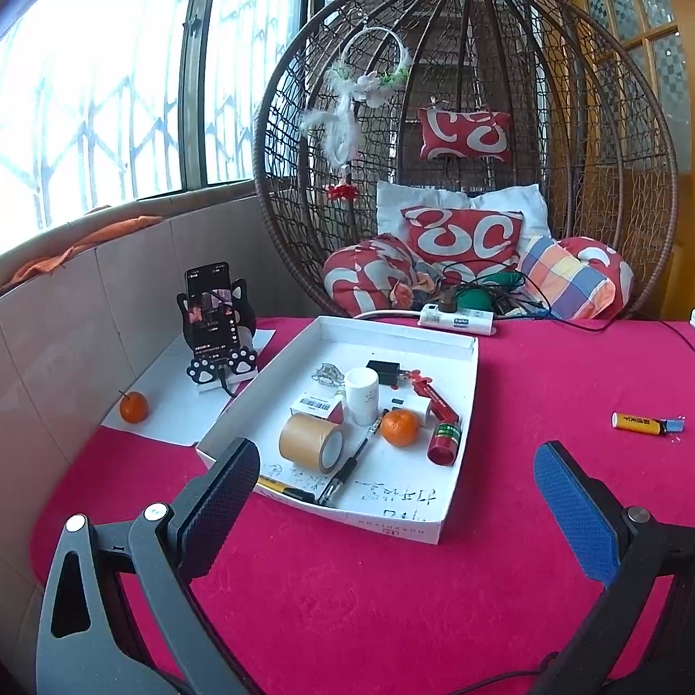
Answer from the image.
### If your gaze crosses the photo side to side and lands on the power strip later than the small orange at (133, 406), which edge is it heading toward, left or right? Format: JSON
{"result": "right"}

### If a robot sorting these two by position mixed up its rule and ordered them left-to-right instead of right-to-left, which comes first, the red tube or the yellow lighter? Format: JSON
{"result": "the red tube"}

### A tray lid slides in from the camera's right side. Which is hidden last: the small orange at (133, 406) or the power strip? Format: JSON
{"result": "the small orange"}

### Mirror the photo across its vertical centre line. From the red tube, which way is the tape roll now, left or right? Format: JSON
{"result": "right"}

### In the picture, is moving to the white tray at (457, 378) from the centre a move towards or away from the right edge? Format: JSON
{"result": "towards"}

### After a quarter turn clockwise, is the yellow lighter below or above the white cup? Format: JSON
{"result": "below"}

